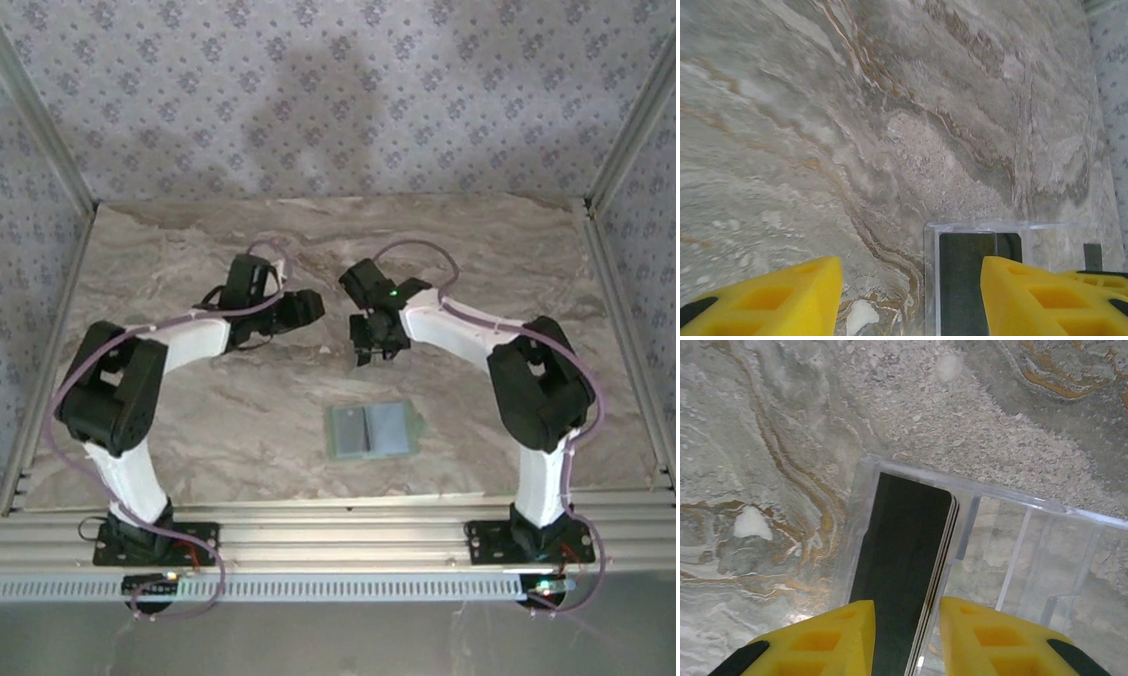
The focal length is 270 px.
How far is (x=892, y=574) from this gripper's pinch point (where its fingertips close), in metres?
0.019

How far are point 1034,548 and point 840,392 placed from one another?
12.1 cm

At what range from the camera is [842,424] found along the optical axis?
0.135m

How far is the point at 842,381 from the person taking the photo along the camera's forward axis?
132 millimetres

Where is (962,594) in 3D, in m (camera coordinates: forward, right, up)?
(0.138, 0.029, -0.044)

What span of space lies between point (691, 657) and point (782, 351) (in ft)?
0.585

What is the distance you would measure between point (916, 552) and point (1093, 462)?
9.3 centimetres

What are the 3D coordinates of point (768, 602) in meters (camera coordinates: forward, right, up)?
(0.149, -0.075, -0.052)

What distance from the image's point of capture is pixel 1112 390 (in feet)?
0.397

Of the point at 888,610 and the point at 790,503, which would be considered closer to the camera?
the point at 888,610

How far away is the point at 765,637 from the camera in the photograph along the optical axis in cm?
6.8

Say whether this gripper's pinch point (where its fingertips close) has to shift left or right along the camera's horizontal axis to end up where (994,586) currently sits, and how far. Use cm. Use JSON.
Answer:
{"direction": "right", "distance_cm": 4.4}

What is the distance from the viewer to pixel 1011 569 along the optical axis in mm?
135

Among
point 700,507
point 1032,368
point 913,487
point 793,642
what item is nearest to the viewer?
point 793,642

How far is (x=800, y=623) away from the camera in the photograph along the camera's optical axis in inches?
2.91

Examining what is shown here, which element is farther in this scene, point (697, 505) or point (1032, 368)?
point (697, 505)

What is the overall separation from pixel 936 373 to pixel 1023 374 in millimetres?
40

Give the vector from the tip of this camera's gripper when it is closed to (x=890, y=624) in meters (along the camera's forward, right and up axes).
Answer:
(0.016, -0.007, -0.011)

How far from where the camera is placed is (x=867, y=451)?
0.135 m

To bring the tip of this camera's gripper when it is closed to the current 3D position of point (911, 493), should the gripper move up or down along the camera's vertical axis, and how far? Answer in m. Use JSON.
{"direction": "up", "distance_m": 0.041}

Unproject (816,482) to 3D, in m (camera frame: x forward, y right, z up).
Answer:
(0.139, -0.045, 0.013)

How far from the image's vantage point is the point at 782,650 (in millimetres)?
61

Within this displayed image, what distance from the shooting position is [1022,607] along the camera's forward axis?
13.6cm

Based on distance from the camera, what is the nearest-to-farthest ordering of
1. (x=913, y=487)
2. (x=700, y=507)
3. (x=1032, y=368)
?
(x=913, y=487)
(x=1032, y=368)
(x=700, y=507)

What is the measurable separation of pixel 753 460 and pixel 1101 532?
17.6cm

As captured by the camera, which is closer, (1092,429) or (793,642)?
(793,642)

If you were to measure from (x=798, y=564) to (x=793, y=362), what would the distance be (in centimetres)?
10.2
